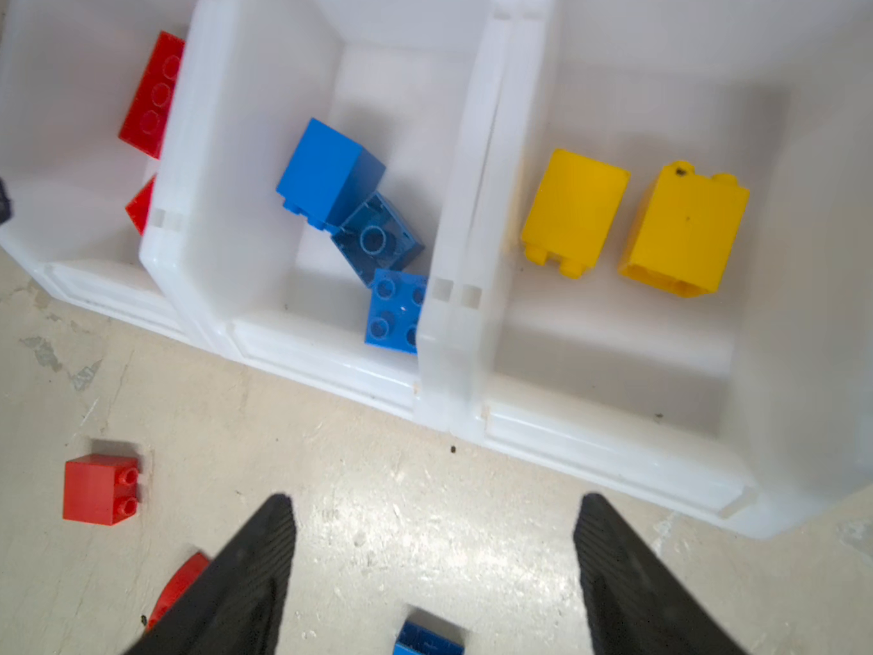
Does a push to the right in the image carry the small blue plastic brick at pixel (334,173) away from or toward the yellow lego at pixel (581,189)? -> toward
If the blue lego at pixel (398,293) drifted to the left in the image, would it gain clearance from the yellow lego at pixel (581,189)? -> yes
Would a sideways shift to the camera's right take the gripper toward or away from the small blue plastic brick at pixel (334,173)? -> away from
